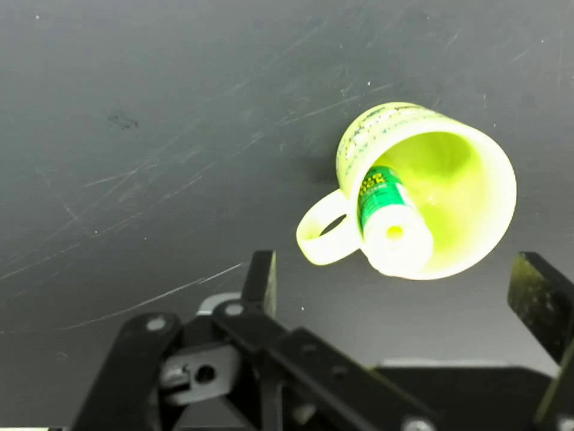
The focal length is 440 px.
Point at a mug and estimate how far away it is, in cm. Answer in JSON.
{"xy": [451, 165], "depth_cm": 29.8}
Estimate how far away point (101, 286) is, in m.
0.345
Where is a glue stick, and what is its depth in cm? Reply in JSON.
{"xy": [397, 247], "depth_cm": 21.2}
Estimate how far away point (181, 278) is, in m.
0.346
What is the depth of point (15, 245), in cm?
32.9
